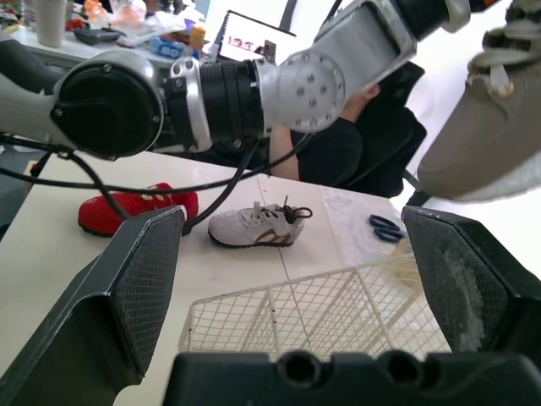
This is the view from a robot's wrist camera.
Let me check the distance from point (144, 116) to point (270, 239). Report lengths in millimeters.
357 mm

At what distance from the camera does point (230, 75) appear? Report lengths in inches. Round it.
9 in

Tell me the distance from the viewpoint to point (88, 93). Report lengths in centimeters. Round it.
21 cm

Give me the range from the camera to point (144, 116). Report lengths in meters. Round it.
0.22 m

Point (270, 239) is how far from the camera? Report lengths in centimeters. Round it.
55 cm

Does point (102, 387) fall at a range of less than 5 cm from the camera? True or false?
false

